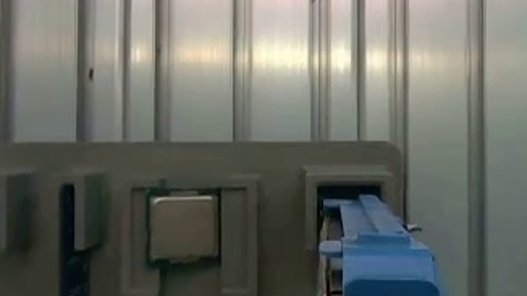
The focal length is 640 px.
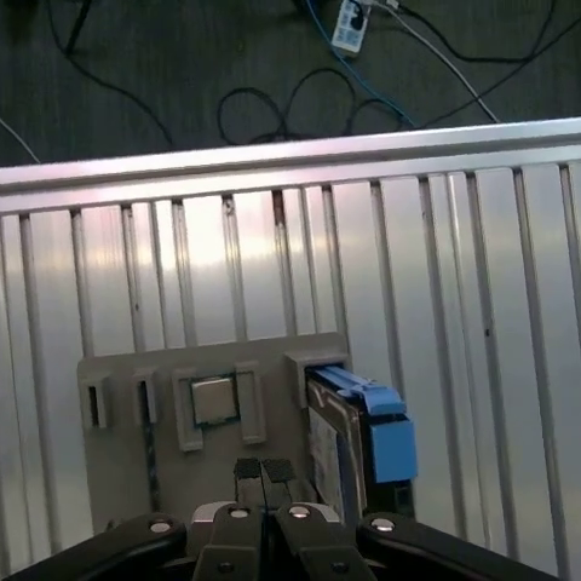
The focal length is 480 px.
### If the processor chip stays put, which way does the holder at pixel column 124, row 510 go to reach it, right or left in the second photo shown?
Right

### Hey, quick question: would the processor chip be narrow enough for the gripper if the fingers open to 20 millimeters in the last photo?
No

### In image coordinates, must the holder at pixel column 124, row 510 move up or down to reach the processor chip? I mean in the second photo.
Up

